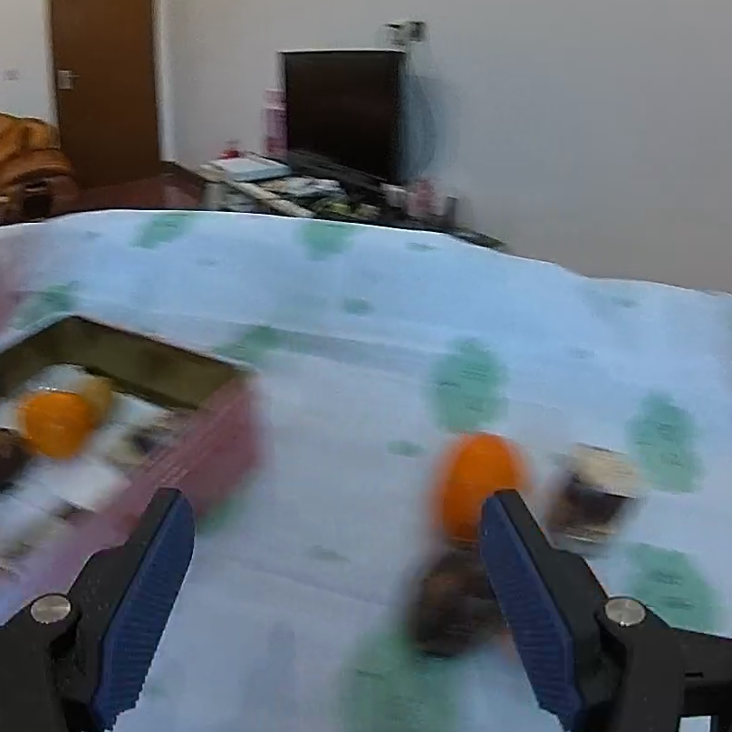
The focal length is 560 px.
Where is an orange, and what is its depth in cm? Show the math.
Location: (480, 464)
Endpoints: (438, 520), (511, 442)
Span in pixels = √((511 - 438)² + (520 - 442)²) = 107 px
Actual span ≈ 4.3 cm
Depth = focal length · actual span / span in pixels = 560 · 4.3 / 107 = 22.5 cm
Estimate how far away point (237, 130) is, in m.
2.94
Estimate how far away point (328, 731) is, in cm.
15.1
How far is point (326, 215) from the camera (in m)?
1.71
